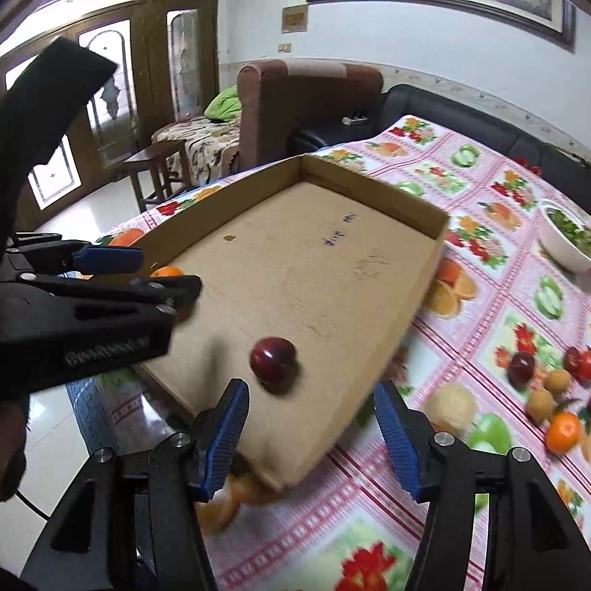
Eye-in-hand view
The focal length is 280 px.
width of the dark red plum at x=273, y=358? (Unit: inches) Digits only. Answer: 1.1
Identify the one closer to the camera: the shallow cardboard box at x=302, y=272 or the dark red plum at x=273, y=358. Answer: dark red plum
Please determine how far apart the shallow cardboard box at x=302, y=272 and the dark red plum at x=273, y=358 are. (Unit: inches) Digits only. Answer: 3.9
